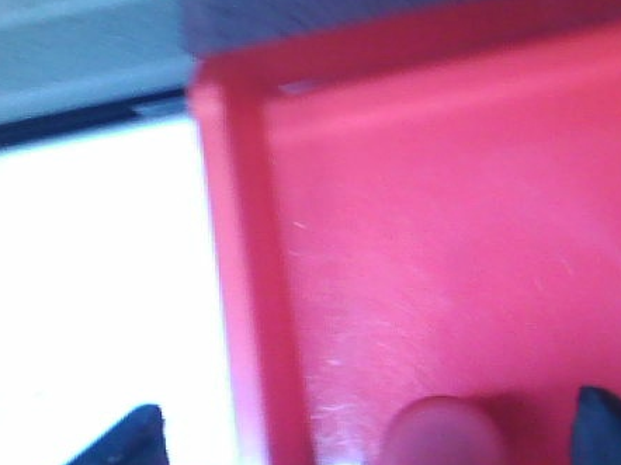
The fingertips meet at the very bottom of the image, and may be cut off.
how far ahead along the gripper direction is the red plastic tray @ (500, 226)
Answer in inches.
7.5 inches
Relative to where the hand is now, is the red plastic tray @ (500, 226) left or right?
right
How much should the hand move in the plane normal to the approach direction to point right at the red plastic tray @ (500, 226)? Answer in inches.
right by 2.2 inches / down by 0.9 inches
